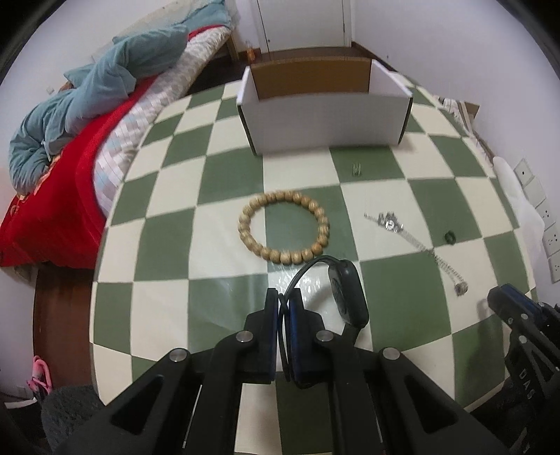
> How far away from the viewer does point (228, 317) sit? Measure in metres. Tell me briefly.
The estimated depth of point (228, 317) from the camera is 0.164m.
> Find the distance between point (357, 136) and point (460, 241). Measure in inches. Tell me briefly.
A straight line from point (357, 136) to point (460, 241) would be 6.3in long.
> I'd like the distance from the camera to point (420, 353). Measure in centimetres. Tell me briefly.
Point (420, 353) appears at a camera distance of 12.7cm.
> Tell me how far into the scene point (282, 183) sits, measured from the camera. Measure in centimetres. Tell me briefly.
The camera sees point (282, 183) at a depth of 21.4cm.
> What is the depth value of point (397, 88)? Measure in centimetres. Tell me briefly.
The range from the camera to point (397, 88) is 17.3cm.
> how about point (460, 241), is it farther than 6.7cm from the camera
yes
